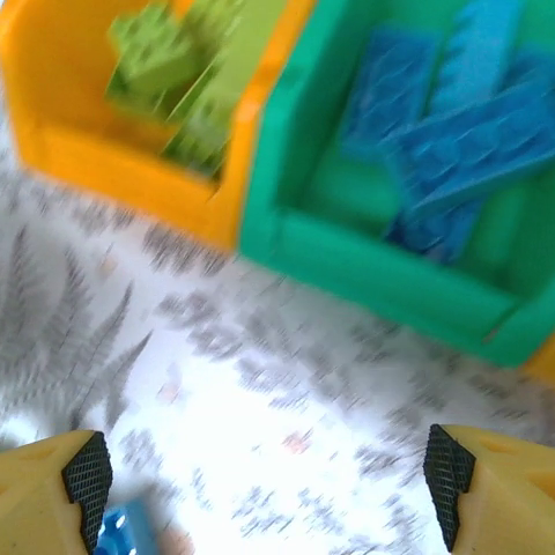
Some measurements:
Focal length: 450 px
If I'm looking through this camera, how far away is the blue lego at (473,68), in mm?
197 millimetres

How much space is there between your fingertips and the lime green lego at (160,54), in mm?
186 millimetres

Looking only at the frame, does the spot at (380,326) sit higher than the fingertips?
yes

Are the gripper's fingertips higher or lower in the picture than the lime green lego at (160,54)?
lower

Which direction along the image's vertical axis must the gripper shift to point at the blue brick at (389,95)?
up

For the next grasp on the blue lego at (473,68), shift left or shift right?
right

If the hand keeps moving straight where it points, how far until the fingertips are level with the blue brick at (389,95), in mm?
157 millimetres

